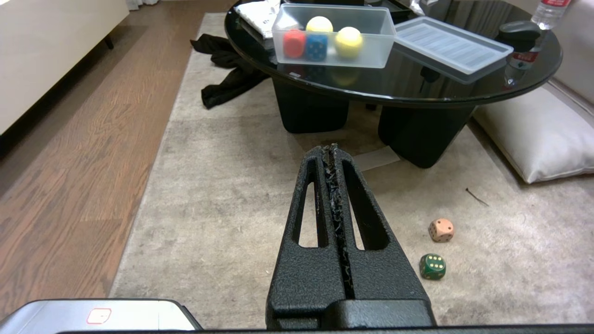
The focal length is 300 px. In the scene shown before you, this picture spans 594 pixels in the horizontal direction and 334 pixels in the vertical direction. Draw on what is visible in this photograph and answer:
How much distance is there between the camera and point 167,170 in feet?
3.30

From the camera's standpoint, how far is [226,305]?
699mm

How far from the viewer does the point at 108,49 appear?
5.487ft

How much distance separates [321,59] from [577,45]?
1.05 metres

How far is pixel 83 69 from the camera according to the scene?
150.2 centimetres

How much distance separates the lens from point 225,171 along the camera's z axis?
39.51 inches

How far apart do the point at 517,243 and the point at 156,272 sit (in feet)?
3.14

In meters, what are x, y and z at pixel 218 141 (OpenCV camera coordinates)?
(-0.296, -0.090, 1.114)

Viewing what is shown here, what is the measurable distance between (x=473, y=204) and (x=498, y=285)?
9.93 inches

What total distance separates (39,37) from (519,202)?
5.736ft

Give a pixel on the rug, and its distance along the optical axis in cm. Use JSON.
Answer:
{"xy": [223, 208], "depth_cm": 89.9}

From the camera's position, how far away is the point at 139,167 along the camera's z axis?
102.0 centimetres

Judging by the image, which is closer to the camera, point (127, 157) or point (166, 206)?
point (166, 206)

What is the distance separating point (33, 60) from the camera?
1080 millimetres

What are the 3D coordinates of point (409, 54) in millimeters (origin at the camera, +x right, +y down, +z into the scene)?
(260, -263, 713)

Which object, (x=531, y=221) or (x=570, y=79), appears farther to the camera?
(x=570, y=79)

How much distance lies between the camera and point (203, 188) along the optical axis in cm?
95.3

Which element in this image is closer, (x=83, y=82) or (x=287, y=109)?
(x=287, y=109)
